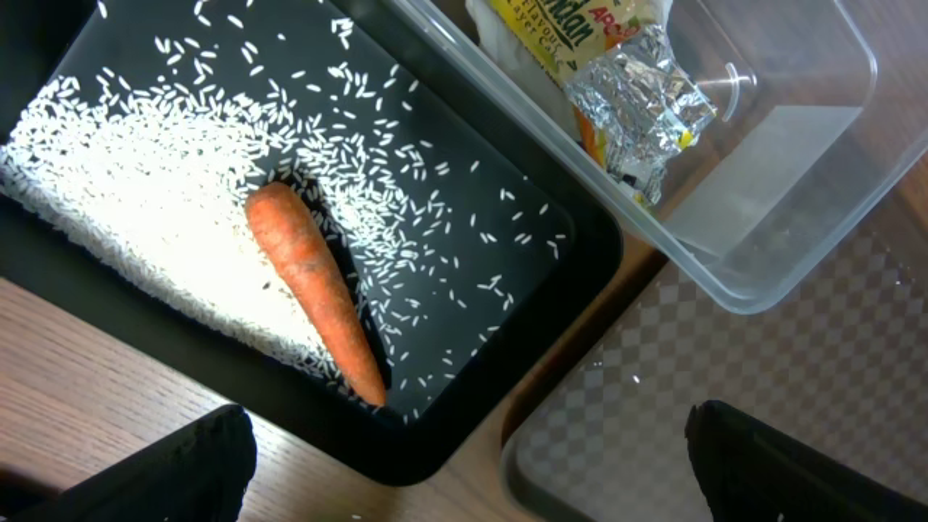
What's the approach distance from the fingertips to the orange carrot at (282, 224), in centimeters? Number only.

13.3

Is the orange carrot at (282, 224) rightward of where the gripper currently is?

no

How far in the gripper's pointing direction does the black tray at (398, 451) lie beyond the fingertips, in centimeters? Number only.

13.3

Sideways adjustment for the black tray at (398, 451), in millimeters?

left 41

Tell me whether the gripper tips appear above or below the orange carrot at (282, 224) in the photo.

below

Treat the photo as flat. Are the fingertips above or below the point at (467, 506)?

above

